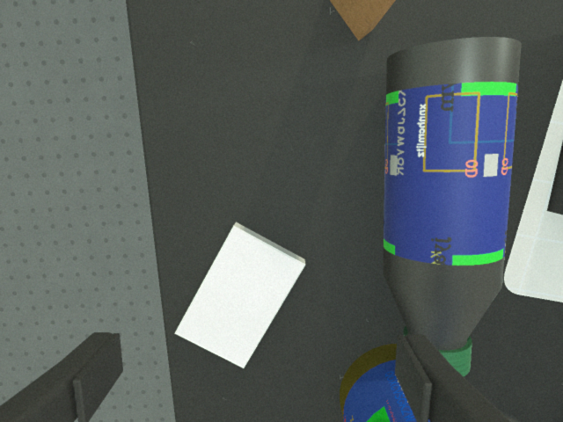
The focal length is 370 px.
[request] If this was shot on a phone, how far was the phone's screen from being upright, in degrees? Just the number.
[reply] 80
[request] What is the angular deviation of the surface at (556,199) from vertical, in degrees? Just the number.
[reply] 0
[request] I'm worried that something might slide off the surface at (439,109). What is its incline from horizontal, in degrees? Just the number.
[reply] 29
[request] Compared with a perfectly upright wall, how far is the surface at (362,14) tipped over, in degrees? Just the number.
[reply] 0
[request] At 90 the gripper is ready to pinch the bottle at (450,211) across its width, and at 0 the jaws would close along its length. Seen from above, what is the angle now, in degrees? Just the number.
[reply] 88
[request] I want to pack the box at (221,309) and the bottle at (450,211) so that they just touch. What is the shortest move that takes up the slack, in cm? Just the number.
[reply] 3.8
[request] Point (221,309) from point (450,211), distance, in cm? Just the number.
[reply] 11.9
